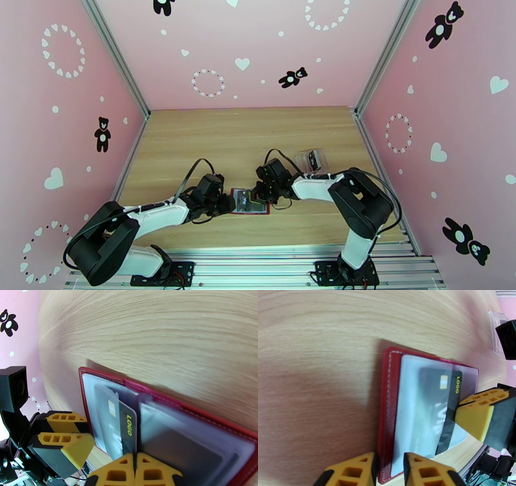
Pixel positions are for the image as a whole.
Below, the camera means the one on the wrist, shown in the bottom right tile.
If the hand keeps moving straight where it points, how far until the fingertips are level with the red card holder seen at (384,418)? About 7 millimetres.
